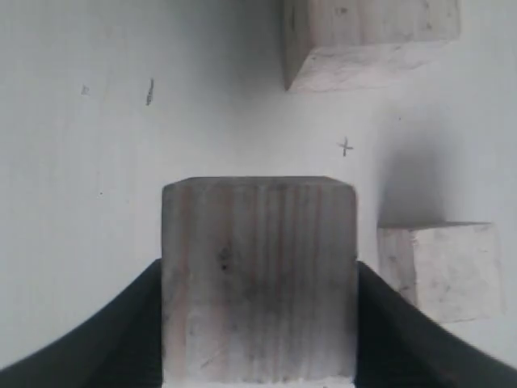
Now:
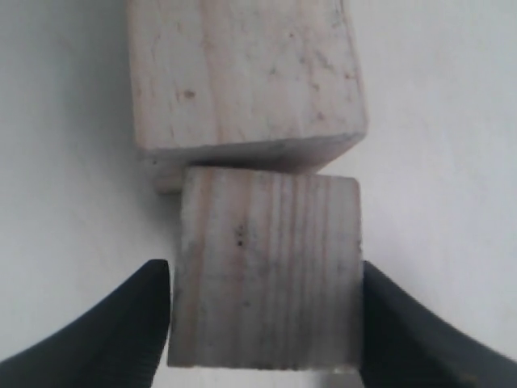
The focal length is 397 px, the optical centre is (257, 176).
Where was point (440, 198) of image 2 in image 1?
[497, 100]
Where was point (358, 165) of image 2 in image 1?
[434, 72]
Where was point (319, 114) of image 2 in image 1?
[423, 22]
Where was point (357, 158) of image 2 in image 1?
[434, 67]
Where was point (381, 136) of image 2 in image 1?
[454, 50]
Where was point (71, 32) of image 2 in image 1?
out of view
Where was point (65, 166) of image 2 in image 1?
[222, 69]
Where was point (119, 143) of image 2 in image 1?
[257, 53]
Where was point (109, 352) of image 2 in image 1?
on the gripper
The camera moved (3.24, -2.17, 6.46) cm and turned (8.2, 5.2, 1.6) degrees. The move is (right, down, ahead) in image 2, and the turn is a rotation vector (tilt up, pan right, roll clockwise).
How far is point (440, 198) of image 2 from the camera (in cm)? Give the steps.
Match in image 1: (497, 100)
Lens distortion: small
Without the rotation = (497, 100) rotated by (-8.2, -5.2, -1.6) degrees = (445, 154)
Disparity in y = 154 - 198 = -44 px
Pixels from centre = 154 - 176 = -22 px
Depth = (focal length * move down - pixels from centre * move ahead) / disparity = (397 * (-2.17) - (-22) * 6.46) / (-44) = (-861.49 - (-142.12)) / (-44) = -719.37 / (-44) = 16.3 cm
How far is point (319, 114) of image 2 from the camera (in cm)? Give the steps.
Match in image 1: (423, 22)
Lens distortion: small
Without the rotation = (423, 22) rotated by (-8.2, -5.2, -1.6) degrees = (373, 84)
Disparity in x = 373 - 319 = 54 px
Pixels from centre = 373 - 257 = 116 px
Depth = (focal length * move right - pixels from centre * move ahead) / disparity = (397 * 3.24 - 116 * 6.46) / 54 = (1286.28 - 749.36) / 54 = 536.92 / 54 = 9.9 cm
